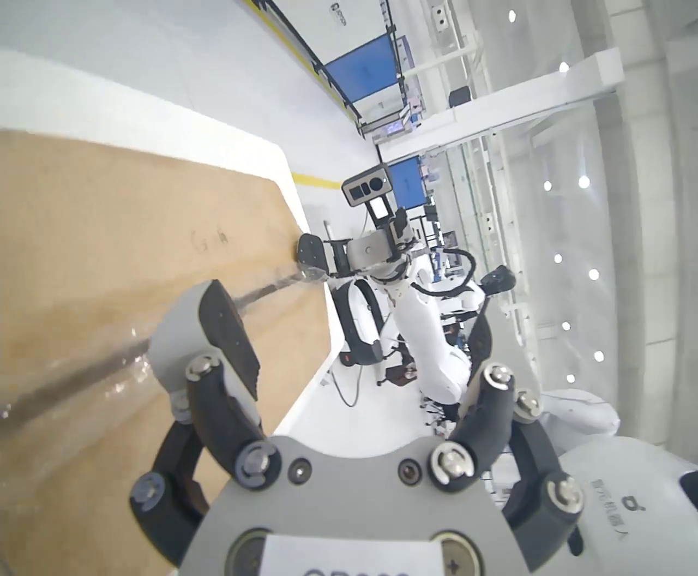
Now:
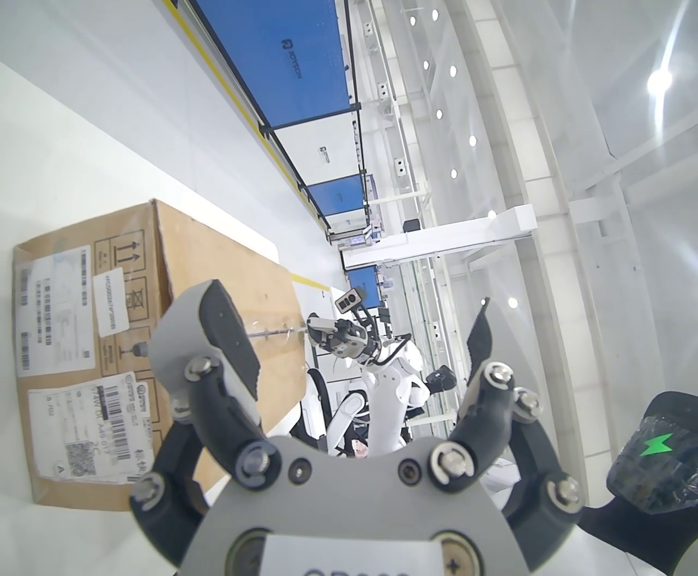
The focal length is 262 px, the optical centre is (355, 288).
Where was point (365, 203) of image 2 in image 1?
[399, 75]
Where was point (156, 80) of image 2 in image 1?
out of view
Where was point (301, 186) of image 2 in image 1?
[318, 67]
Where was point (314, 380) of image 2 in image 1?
[361, 289]
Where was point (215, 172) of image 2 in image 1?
[207, 69]
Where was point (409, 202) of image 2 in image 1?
[454, 65]
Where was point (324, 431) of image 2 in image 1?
[377, 336]
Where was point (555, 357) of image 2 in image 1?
[630, 244]
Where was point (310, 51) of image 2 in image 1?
out of view
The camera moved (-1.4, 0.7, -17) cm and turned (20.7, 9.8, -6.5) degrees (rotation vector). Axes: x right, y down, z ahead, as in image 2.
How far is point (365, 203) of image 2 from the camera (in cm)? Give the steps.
Same point in image 1: (399, 75)
Lens distortion: too large to triangulate
Depth by eye: about 513.5 cm
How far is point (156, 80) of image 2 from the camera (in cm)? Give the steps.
Same point in image 1: out of view, so can't triangulate
Depth by eye: about 137.0 cm
